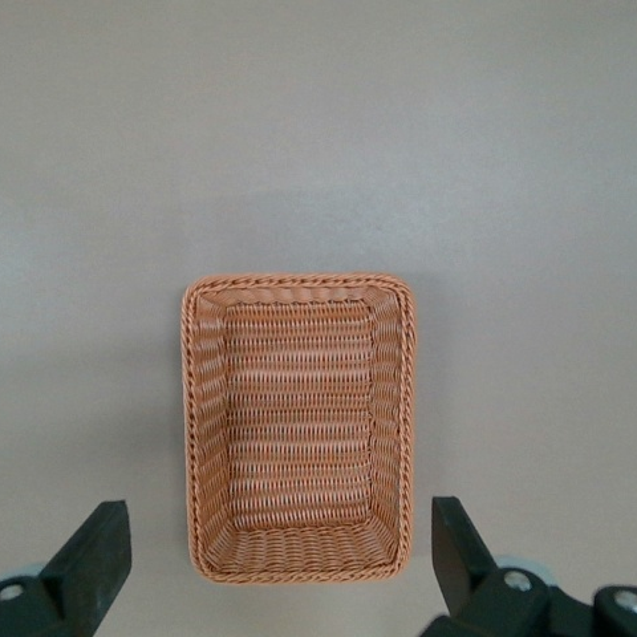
Is the basket at column 299, row 361 within a radius of 20 cm around the gripper fingertips?
[A] No [B] Yes
=> A
